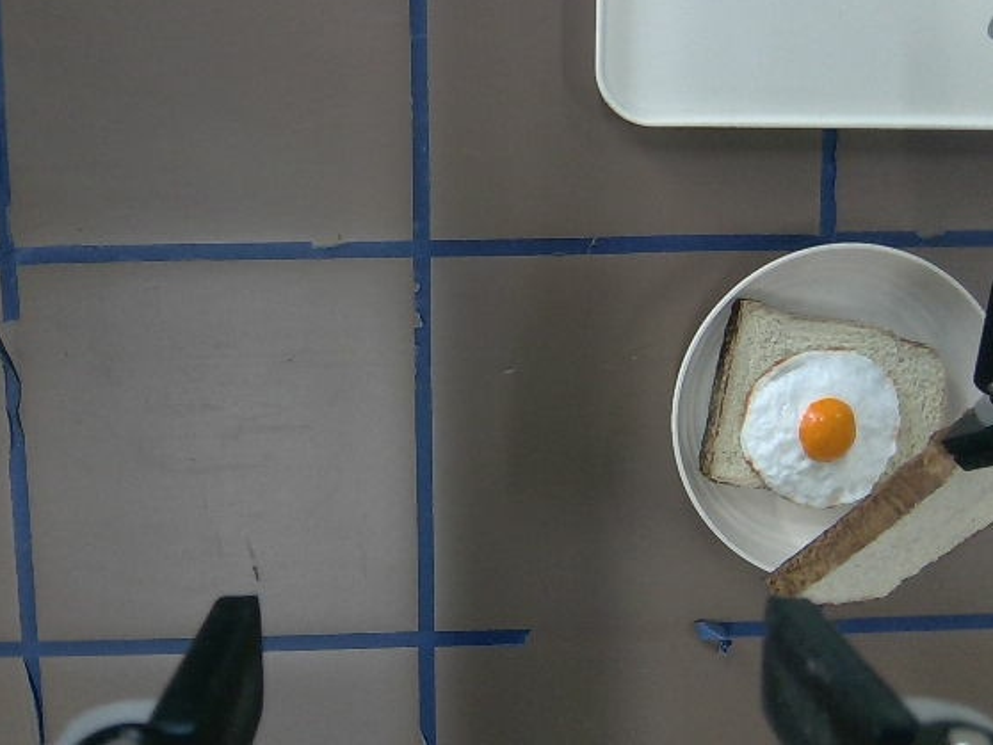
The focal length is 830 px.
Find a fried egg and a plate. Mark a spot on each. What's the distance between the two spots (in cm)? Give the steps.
Fried egg: at (823, 411), depth ~ 46.5 cm
Plate: at (871, 283), depth ~ 47.8 cm
Gap across the image ~ 8.0 cm
Depth gap = 47.8 - 46.5 = 1.3 cm
Distance = sqrt(gap across the image**2 + depth gap**2) = sqrt(8.0**2 + 1.3**2) = 8.1 cm
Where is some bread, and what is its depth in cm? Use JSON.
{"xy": [929, 505], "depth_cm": 36.3}
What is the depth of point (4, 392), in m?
0.484
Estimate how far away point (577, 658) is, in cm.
50.7
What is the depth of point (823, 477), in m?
0.471
